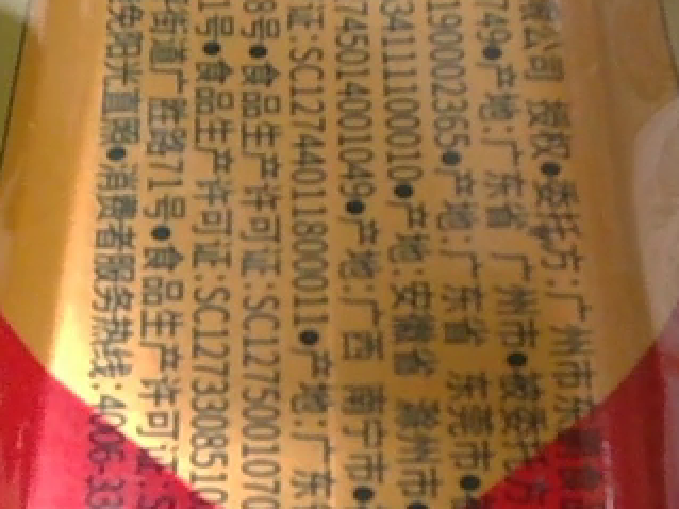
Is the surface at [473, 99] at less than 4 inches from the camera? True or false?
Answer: True
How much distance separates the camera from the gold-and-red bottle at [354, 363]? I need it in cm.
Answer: About 5 centimeters.
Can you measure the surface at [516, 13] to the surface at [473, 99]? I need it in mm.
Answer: That's roughly 7 millimeters.
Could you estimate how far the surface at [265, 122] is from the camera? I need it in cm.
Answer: That's 6 centimeters.
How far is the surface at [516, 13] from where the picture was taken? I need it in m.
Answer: It's roughly 0.06 meters from the lens.
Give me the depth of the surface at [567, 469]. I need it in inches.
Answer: The depth is 2 inches.
